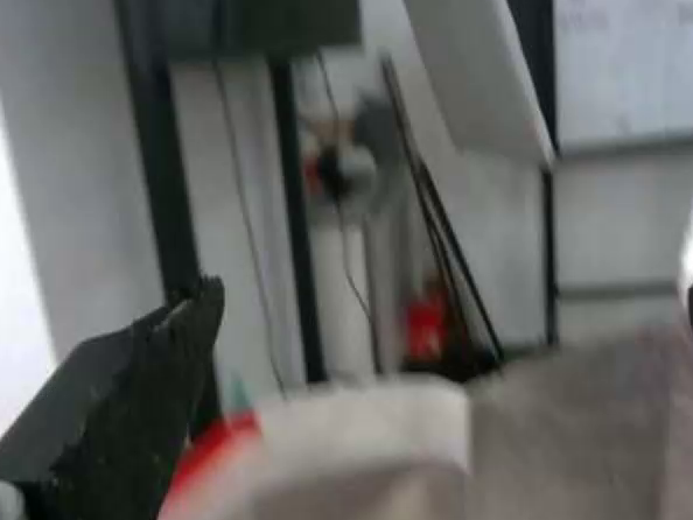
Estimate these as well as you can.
<question>How far is the spot at pixel (128, 56) from where the picture was taken?</question>
<answer>0.70 meters.</answer>
<question>depth of the spot at pixel (609, 290)</question>
<answer>2.69 meters.</answer>
<question>Which of the spot at pixel (53, 47) and the spot at pixel (450, 199) is at the greater distance from the camera?</question>
<answer>The spot at pixel (450, 199).</answer>
<question>How far is the spot at pixel (450, 199) to the spot at pixel (609, 290)?</question>
<answer>0.86 meters.</answer>
<question>Tell me which of the spot at pixel (219, 4) and the spot at pixel (501, 321) sits nearer to the lens.</question>
<answer>The spot at pixel (219, 4).</answer>
